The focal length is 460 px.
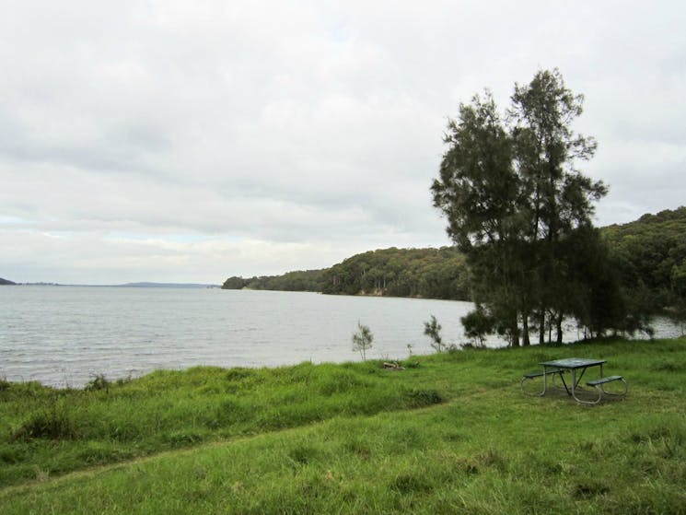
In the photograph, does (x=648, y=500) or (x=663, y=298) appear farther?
(x=663, y=298)

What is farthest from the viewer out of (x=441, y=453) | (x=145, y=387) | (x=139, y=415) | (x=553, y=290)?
(x=553, y=290)

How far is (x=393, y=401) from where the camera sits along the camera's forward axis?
10.9 m

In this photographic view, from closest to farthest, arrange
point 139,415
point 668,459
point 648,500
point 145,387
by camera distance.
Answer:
point 648,500, point 668,459, point 139,415, point 145,387

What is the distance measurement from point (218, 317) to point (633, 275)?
174 ft

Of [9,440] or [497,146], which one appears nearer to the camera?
[9,440]

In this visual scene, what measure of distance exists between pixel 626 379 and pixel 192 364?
71.8 feet

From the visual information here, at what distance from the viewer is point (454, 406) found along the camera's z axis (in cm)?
1000

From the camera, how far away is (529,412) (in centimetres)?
920

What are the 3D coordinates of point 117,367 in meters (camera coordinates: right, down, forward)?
(-12.32, 5.98, 25.06)

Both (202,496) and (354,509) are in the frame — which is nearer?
(354,509)

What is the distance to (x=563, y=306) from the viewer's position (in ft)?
70.6

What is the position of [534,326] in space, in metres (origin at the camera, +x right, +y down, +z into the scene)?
(9.77, 3.52, 23.41)

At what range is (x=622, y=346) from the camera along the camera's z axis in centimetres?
1953

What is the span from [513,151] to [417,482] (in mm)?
20138

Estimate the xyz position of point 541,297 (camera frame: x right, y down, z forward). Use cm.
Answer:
(924, 184, 2131)

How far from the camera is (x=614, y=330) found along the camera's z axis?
74.5 feet

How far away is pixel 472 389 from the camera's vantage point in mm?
12164

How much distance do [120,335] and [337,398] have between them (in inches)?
1378

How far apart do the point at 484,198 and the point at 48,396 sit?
1886cm

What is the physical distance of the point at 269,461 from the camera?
6.08 m

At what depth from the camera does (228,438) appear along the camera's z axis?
862 centimetres

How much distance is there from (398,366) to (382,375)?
2.28 meters
